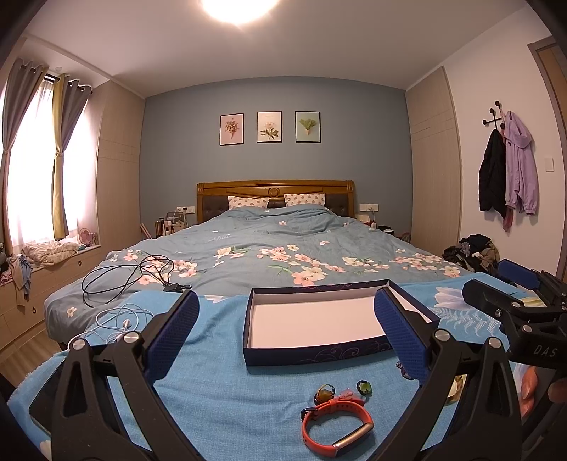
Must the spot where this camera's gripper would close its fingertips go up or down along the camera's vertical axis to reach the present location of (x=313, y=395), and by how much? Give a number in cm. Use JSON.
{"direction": "down", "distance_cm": 15.1}

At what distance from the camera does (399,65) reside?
168.2 cm

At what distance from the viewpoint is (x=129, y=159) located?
7.049ft

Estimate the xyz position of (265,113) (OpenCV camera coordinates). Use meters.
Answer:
(-0.241, -1.360, 2.319)

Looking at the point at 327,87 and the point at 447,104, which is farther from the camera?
the point at 327,87

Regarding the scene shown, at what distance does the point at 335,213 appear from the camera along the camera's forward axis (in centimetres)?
235.2

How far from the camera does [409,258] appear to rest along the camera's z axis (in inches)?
37.02

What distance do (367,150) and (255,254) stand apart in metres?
2.158

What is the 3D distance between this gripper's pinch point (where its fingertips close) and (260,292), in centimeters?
30.3

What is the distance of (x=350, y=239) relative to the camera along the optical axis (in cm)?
135.8

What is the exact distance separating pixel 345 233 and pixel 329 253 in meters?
0.538

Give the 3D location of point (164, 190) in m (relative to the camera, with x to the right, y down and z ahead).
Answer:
(-1.546, -0.480, 2.448)

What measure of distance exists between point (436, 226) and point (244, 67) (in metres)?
2.820

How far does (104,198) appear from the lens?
1.766 meters

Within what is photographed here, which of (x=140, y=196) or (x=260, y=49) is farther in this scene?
(x=140, y=196)

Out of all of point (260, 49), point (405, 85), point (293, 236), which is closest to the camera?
point (293, 236)

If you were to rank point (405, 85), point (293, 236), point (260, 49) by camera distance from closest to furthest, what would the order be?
point (293, 236) → point (260, 49) → point (405, 85)

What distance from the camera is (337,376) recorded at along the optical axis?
21.8 centimetres

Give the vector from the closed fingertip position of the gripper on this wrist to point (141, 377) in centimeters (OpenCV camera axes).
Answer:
(-4.3, 1.0, -8.7)

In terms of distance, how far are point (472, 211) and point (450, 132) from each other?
2.734ft

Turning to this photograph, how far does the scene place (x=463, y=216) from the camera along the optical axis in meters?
1.563

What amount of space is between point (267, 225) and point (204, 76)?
2065mm

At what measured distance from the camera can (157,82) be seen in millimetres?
1920

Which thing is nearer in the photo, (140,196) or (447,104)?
(447,104)

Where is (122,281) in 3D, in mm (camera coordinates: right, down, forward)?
(-617, 198, 633)

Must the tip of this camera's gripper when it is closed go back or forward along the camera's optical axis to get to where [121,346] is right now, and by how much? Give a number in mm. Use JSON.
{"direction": "back", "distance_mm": 77}

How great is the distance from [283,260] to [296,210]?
134.9cm
